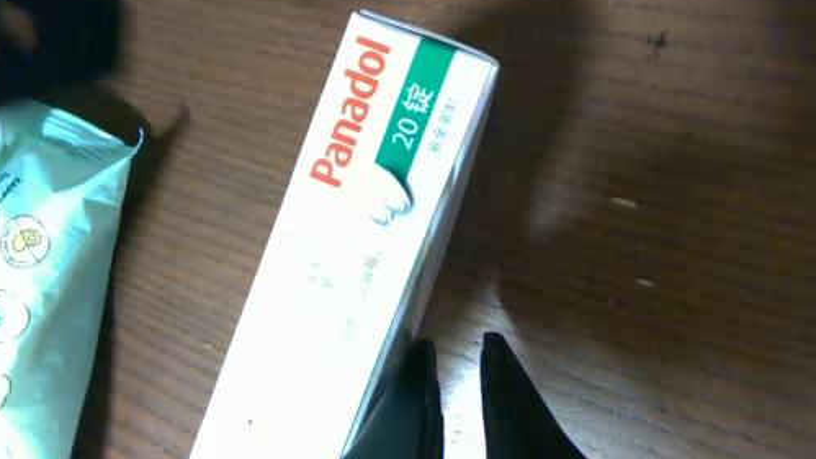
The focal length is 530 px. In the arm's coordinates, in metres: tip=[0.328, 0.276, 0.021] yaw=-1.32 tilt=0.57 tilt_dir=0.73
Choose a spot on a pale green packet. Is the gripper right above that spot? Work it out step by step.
Pale green packet: pixel (53, 196)
Going straight down, the gripper lands at: (483, 346)
Gap right in the image ~ -0.102 m
Gap up in the image ~ 0.034 m
Image right, in the arm's axes = (cos(yaw), sin(yaw)) = (cos(-1.32), sin(-1.32)) = (0.248, -0.969)
Image up, in the arm's axes = (-sin(yaw), cos(yaw)) = (0.969, 0.248)
Move = gap right * image right + gap up * image up = -0.102 * (0.248, -0.969) + 0.034 * (0.969, 0.248) = (0.008, 0.107) m
Target = tip + move = (0.328, 0.276) + (0.008, 0.107) = (0.336, 0.383) m
Distance to move = sqrt(0.008**2 + 0.107**2) = 0.107 m
Lined up (within 0.02 m)? 0.107 >= 0.02, so no
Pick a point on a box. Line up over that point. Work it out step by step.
Box: pixel (365, 218)
Going straight down, the gripper lands at: (483, 346)
Gap right in the image ~ -0.006 m
Gap up in the image ~ 0.029 m
Image right, in the arm's axes = (cos(yaw), sin(yaw)) = (cos(-1.32), sin(-1.32)) = (0.248, -0.969)
Image up, in the arm's axes = (-sin(yaw), cos(yaw)) = (0.969, 0.248)
Move = gap right * image right + gap up * image up = -0.006 * (0.248, -0.969) + 0.029 * (0.969, 0.248) = (0.027, 0.013) m
Target = tip + move = (0.328, 0.276) + (0.027, 0.013) = (0.355, 0.289) m
Distance to move = sqrt(0.027**2 + 0.013**2) = 0.030 m
Lined up before the move (within 0.02 m)? 0.030 >= 0.02, so no
